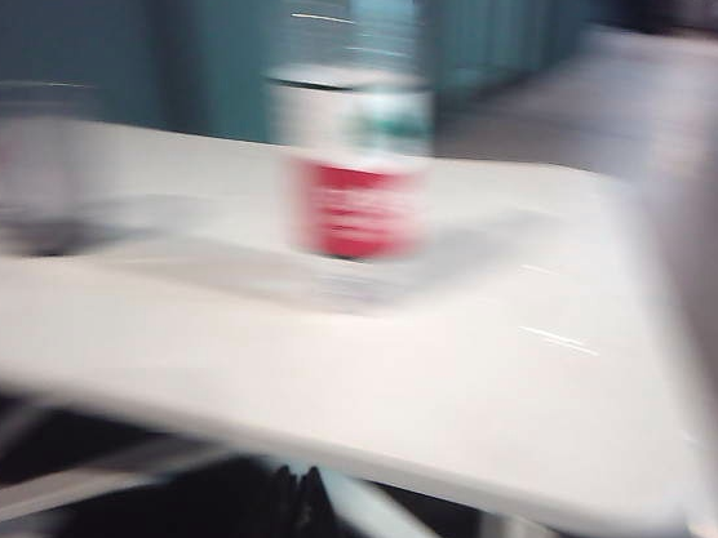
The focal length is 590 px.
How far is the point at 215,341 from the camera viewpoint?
1.023 feet

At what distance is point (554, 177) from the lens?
1.906 ft

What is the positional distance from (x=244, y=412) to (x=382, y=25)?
7.42 inches

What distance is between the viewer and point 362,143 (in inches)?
11.30

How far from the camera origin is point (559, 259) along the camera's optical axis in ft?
1.344

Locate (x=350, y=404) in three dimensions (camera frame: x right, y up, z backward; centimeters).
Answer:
(-0.4, -6.2, -26.9)

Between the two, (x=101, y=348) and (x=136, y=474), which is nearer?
(x=101, y=348)

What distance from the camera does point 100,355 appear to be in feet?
0.981

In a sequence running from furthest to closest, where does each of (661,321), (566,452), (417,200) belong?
(417,200) > (661,321) > (566,452)

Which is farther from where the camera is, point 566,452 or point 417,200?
point 417,200

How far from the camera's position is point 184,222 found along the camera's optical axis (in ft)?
1.493

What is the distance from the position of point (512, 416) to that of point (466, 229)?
0.219 metres

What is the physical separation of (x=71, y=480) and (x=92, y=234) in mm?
218

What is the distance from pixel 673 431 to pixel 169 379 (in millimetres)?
229

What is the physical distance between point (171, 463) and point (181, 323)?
15.6cm

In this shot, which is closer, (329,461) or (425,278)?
(329,461)

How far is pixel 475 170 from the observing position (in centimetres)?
59.8

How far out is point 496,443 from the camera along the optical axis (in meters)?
0.249

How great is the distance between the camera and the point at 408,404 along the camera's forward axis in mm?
270

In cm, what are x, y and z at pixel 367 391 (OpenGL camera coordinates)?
(0.4, -5.8, -27.7)

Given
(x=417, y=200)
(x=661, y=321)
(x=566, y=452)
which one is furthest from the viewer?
(x=417, y=200)

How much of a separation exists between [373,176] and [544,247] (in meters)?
0.189

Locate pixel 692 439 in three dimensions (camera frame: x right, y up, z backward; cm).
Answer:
(14.2, -7.2, -25.1)
